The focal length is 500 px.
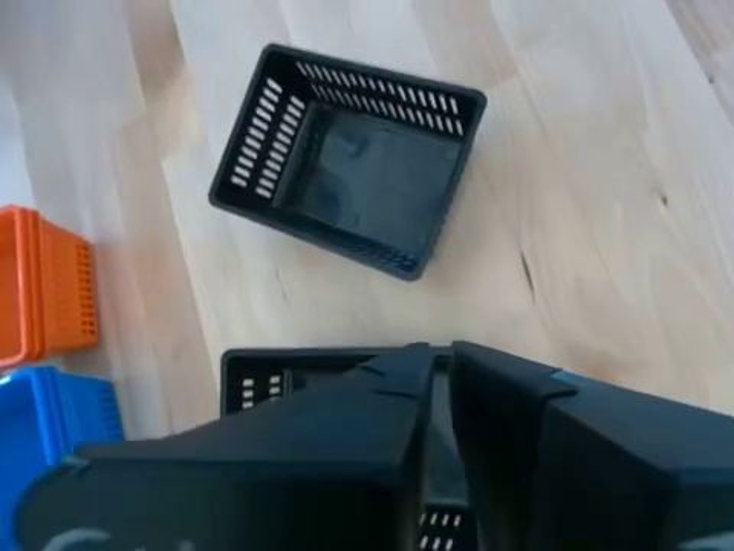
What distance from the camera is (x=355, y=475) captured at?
0.115 feet

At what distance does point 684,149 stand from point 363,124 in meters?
0.21

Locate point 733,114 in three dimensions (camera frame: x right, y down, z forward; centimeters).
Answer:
(21.7, -9.6, 27.9)

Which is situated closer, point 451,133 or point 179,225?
point 451,133

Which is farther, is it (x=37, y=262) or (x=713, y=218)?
(x=37, y=262)

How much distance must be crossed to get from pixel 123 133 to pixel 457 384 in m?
0.45

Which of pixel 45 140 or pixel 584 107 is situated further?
pixel 45 140

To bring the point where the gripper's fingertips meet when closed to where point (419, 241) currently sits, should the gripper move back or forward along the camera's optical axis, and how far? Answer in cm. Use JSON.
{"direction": "forward", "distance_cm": 22.4}

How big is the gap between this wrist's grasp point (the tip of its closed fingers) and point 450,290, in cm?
21.7

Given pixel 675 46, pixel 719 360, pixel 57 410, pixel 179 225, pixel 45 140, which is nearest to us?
pixel 719 360

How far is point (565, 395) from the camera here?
0.200ft

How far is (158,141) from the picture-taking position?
43.2cm

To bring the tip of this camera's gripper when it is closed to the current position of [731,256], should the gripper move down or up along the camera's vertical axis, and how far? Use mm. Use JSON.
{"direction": "up", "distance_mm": 31}

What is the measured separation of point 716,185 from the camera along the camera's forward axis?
10.88 inches

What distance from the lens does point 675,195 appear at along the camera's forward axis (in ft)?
0.93

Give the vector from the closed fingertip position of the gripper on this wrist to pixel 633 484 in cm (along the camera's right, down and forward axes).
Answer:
(0.4, -0.4, -7.2)

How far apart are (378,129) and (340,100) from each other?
34 millimetres

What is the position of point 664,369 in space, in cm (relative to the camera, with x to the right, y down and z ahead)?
(17.0, 5.4, 27.1)

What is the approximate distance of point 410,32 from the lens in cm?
36.2

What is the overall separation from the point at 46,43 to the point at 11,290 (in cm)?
25.1

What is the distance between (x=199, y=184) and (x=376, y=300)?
7.18 inches

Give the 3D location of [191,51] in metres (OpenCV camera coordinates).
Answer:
(-0.151, -0.194, 0.436)

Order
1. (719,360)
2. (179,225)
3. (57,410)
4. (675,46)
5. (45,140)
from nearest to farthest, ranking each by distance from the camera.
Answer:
(719,360), (675,46), (57,410), (179,225), (45,140)

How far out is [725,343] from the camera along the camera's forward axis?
0.862 ft

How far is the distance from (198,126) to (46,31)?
23.7 centimetres

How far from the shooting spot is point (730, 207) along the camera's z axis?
10.72 inches

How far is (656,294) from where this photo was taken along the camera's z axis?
27.8 centimetres
